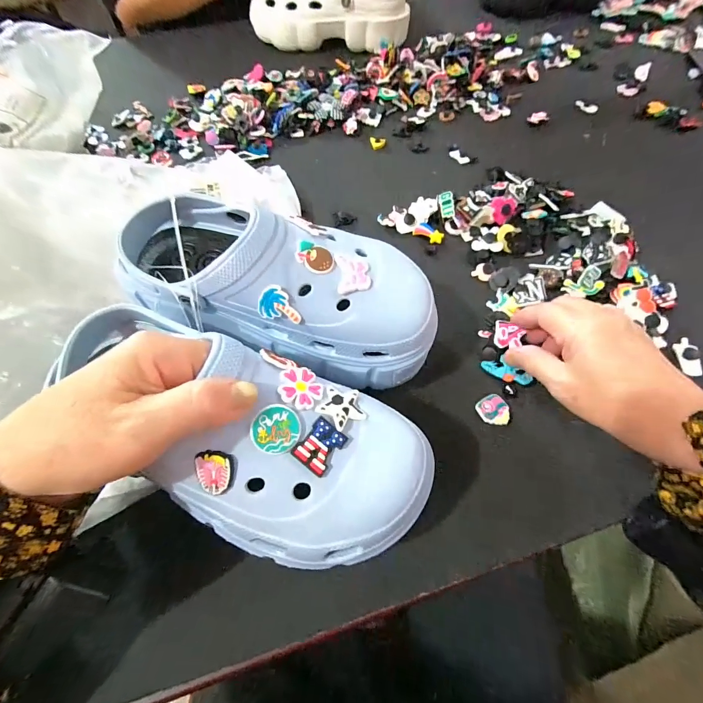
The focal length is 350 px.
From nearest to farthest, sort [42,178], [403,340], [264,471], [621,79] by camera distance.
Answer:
[264,471] → [403,340] → [42,178] → [621,79]

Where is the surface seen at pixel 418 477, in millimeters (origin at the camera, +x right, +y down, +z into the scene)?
(36, 68, 191)

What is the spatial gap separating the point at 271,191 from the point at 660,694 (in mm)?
797

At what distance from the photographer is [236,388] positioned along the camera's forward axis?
6.63 inches

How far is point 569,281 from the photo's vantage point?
1.078 feet

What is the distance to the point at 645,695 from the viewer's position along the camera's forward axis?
46.9cm

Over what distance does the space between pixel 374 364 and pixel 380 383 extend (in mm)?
22

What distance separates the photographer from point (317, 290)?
0.762 feet

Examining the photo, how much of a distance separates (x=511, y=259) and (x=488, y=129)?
0.25m

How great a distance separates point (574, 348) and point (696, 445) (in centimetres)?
7.7

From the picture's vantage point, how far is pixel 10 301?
0.29 m

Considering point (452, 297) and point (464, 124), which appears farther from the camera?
point (464, 124)

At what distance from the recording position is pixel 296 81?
1.742ft

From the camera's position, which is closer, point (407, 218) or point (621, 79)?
point (407, 218)

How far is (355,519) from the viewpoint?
0.598 ft

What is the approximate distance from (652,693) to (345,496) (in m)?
0.62

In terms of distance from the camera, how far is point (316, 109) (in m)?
0.49

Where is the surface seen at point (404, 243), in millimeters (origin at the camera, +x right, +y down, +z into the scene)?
(57, -116, 380)

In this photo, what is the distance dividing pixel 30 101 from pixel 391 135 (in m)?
0.41

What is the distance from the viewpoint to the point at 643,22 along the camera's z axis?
2.080ft

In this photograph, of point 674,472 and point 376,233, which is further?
point 376,233

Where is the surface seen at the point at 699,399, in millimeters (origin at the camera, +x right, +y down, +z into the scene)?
(199, 28, 202)

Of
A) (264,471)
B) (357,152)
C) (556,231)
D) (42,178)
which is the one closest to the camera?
(264,471)
